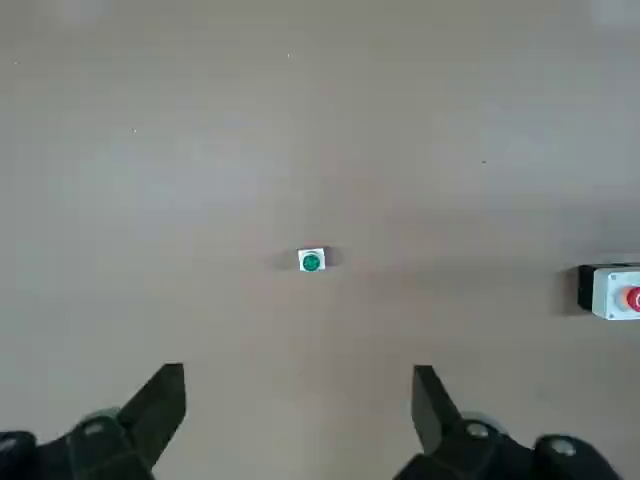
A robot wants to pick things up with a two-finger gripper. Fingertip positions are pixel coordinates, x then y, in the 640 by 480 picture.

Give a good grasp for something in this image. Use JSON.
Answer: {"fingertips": [[311, 274], [312, 243]]}

